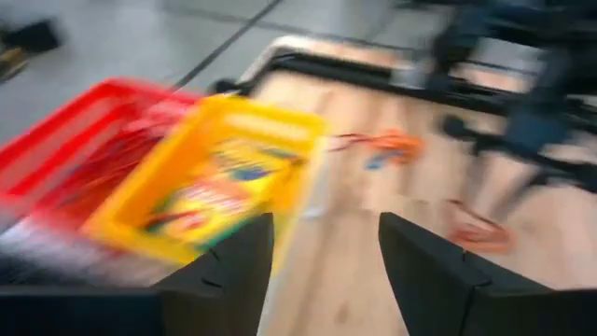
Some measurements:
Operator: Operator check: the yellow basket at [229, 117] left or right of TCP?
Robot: left
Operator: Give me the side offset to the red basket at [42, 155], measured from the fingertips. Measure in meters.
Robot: left by 0.221 m
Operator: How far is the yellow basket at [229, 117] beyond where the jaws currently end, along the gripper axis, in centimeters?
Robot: 18.2 cm
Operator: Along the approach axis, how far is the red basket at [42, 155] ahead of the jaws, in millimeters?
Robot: 135 mm
